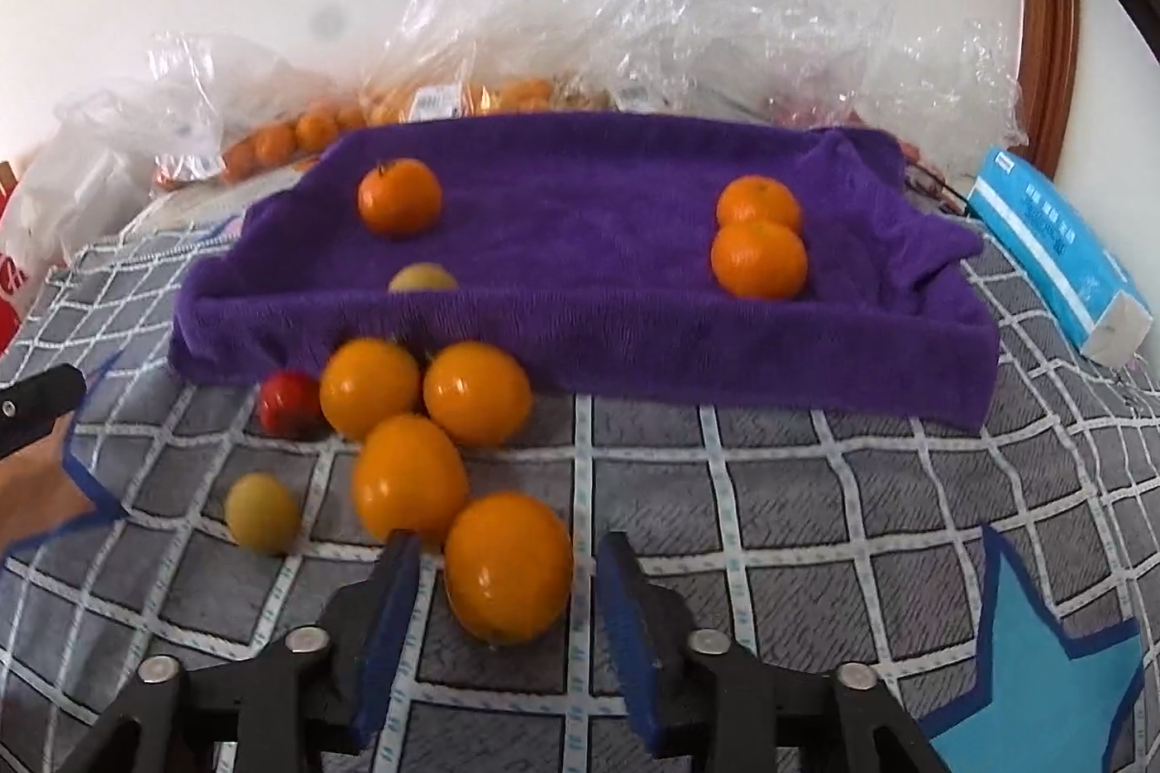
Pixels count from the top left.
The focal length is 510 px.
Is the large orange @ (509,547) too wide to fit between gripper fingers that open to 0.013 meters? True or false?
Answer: True.
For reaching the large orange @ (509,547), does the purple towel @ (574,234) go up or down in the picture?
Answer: Down.
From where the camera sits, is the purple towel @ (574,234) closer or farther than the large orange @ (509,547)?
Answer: Farther.
